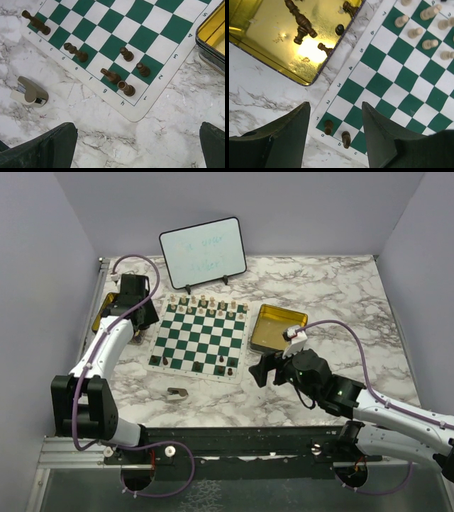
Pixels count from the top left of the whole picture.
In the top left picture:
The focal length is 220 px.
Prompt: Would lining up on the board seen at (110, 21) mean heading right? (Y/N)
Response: N

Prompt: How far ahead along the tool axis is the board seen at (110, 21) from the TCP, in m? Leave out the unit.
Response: 0.255

